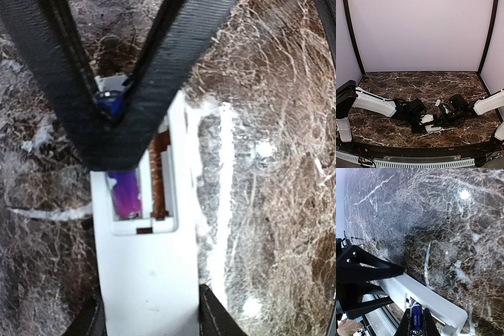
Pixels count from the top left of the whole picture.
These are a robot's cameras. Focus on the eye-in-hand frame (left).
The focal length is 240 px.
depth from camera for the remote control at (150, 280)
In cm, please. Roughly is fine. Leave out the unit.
8
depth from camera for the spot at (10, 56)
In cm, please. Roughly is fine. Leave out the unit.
10
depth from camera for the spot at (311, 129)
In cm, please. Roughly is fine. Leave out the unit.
12
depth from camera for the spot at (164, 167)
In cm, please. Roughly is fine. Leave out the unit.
8
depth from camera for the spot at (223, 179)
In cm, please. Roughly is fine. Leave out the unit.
11
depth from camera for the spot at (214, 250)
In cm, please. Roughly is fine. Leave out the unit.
10
